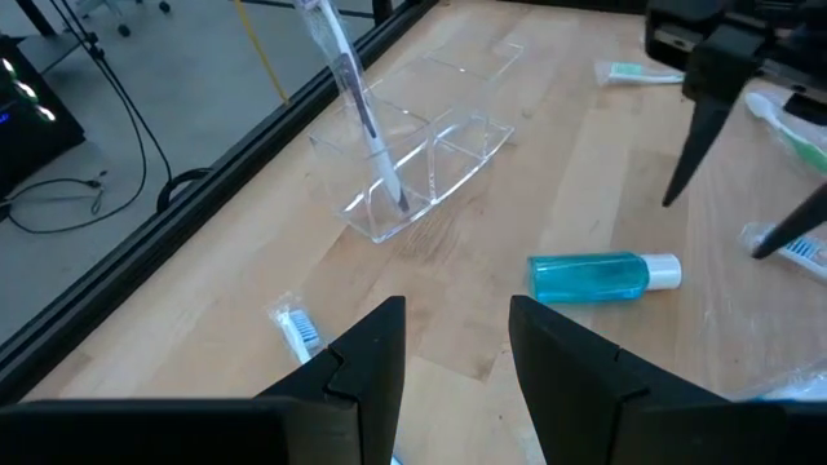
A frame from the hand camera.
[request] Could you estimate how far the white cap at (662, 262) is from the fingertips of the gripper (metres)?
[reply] 0.21
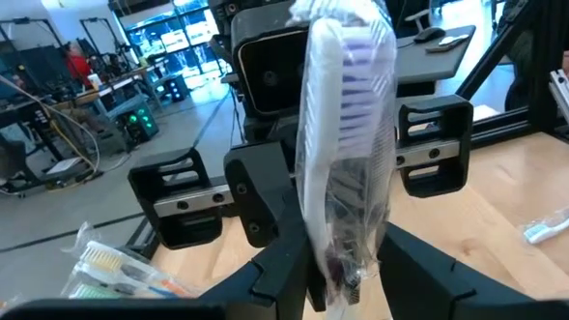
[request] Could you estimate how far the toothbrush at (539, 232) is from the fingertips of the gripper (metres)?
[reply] 0.36
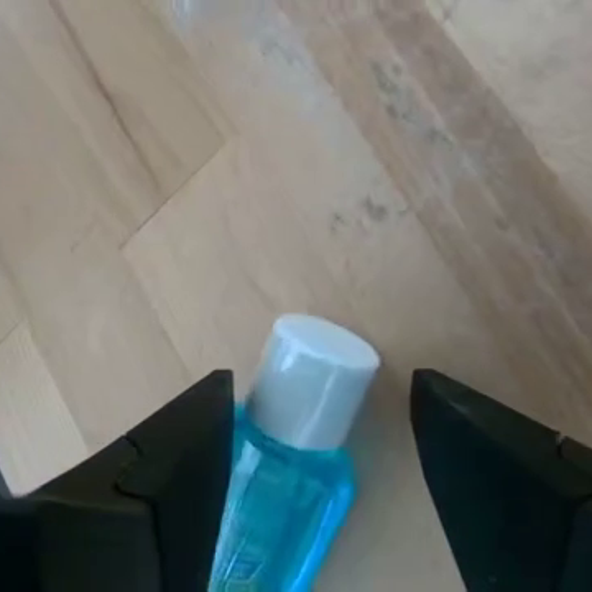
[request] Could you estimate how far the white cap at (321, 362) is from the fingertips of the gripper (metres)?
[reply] 0.01
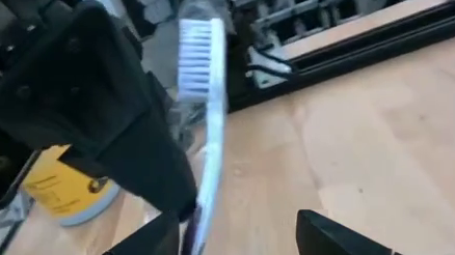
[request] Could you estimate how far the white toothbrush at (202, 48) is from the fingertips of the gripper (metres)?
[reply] 0.06
